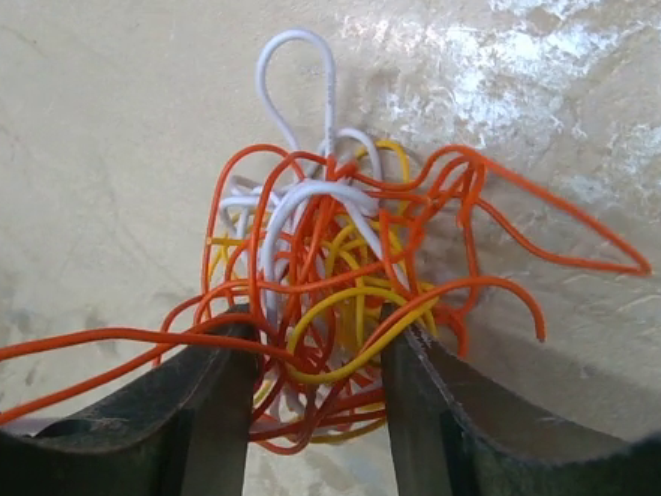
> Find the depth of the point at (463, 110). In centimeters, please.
16.2 cm.
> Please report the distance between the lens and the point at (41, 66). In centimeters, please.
25.8 cm.
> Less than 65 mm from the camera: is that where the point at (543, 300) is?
No.
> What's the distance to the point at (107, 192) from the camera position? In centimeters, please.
24.2 cm.
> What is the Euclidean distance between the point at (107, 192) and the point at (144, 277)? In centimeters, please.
4.0 cm.
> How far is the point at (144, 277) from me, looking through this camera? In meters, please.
0.234 m.
